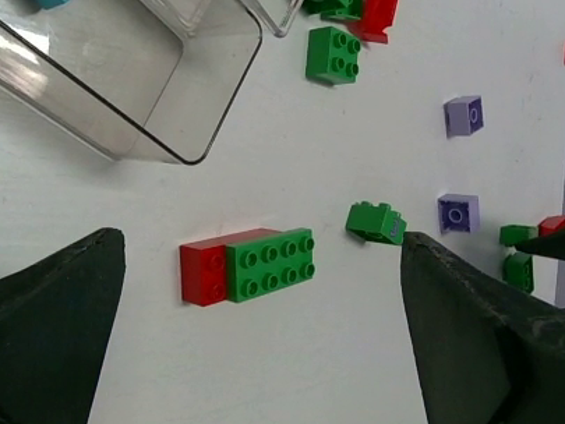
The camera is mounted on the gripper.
> Depth to point x=258, y=255, please.
A: 577 mm B: 1081 mm C: 308 mm
C: 308 mm
> If you measured straight from point x=258, y=255 to point x=465, y=400 with a ruler, what would you get?
A: 214 mm B: 102 mm
A: 214 mm
> From where this photo was taken, how far away is point x=481, y=11?
A: 555 mm B: 289 mm C: 1067 mm D: 150 mm
A: 555 mm
> How far away does point x=46, y=421 sit from the point where this was shot?
A: 103 mm B: 222 mm C: 1019 mm D: 475 mm
A: 103 mm
